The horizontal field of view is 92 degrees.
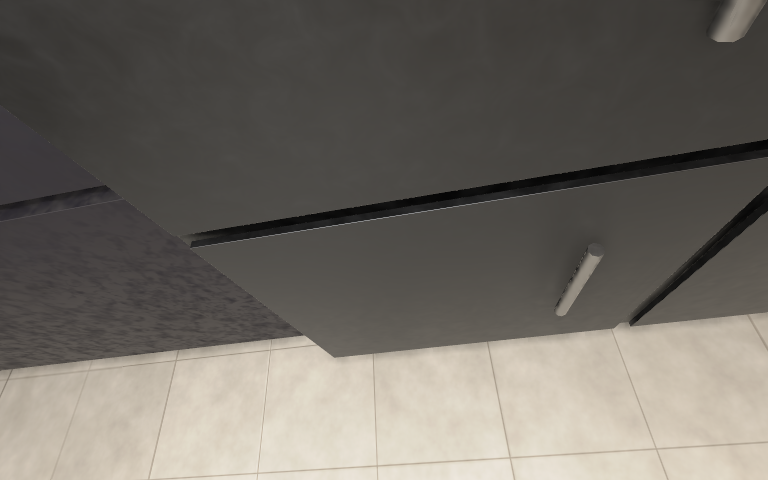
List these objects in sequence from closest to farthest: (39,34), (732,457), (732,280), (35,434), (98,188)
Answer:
1. (39,34)
2. (98,188)
3. (732,280)
4. (732,457)
5. (35,434)

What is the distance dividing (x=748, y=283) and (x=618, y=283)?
1.434 feet

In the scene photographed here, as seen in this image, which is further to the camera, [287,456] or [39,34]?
[287,456]

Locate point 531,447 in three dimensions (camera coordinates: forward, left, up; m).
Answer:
(1.381, -0.546, -0.768)

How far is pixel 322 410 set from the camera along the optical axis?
1594 mm

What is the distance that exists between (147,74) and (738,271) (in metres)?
1.466

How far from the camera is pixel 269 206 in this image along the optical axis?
2.273 ft

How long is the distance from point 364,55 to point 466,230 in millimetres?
452

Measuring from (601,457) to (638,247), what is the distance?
0.875 metres

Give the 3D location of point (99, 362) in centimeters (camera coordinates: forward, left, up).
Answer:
(193.2, 147.2, -63.4)

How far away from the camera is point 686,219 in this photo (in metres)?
0.809

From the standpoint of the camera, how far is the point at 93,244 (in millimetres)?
1009

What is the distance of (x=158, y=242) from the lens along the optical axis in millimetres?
1017

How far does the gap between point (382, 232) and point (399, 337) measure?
2.511 feet

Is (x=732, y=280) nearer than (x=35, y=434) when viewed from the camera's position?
Yes

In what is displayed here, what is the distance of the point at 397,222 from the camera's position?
761mm

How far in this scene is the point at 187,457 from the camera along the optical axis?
1606 mm

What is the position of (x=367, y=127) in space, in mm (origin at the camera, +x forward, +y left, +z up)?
(544, 24, 164)

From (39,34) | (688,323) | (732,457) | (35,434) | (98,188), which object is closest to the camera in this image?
(39,34)

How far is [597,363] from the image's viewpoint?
4.845 feet

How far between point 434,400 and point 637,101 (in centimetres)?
132.1

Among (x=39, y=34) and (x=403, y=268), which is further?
(x=403, y=268)

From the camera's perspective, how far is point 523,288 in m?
1.091
